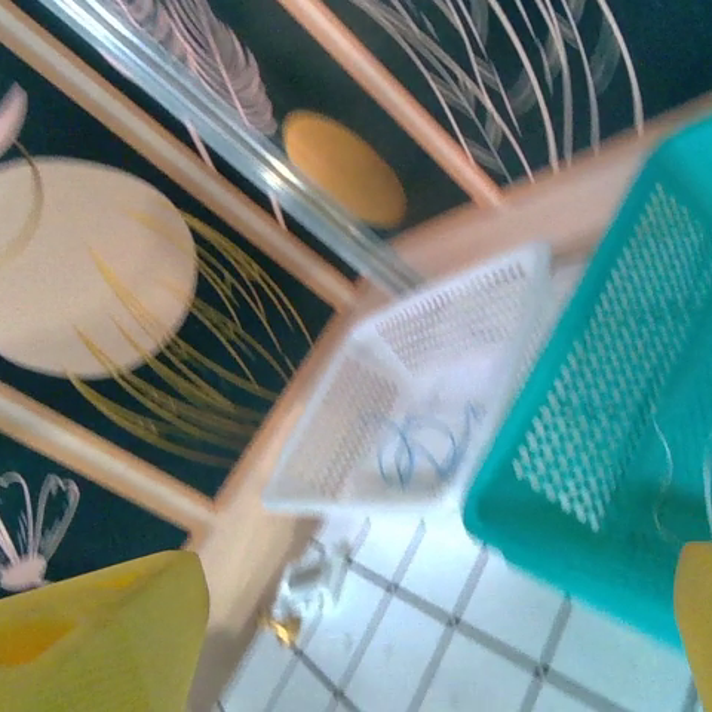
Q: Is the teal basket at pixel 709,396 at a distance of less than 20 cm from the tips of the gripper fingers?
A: Nope
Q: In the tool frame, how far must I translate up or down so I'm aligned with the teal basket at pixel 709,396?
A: Down 12.9 cm
